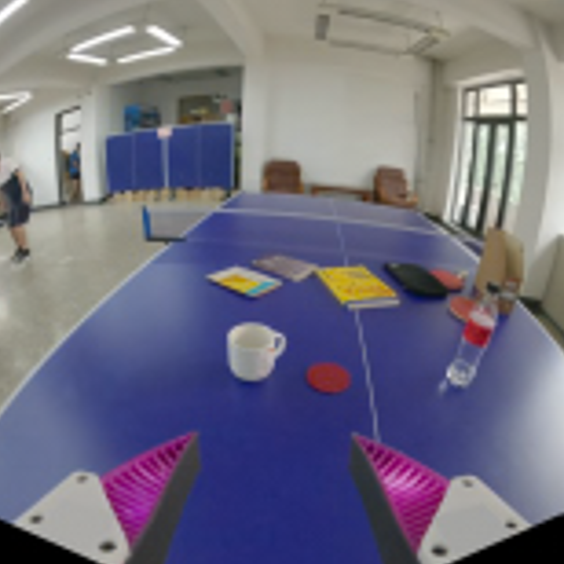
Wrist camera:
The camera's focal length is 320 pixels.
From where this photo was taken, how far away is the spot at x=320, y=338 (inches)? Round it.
30 in
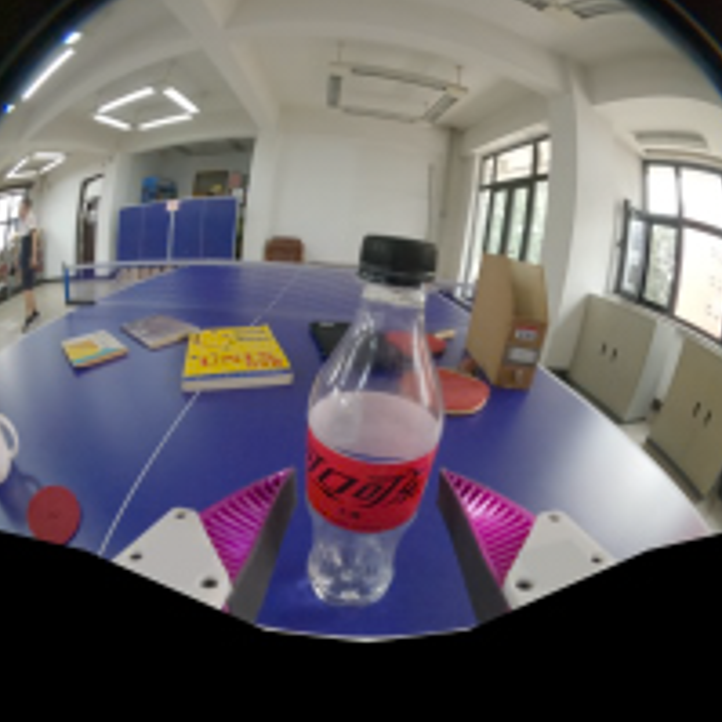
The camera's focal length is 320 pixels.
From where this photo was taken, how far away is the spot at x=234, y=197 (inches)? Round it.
199 in
